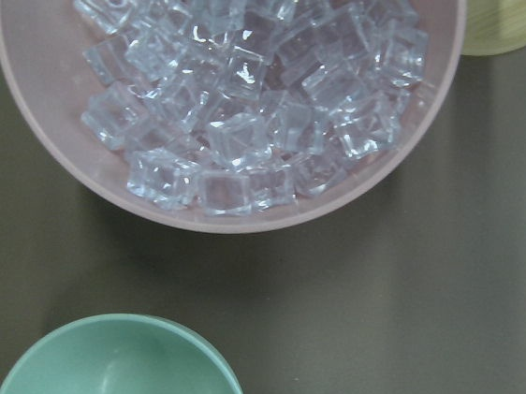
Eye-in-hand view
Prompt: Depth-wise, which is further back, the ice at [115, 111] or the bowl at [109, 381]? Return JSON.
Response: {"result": "bowl"}

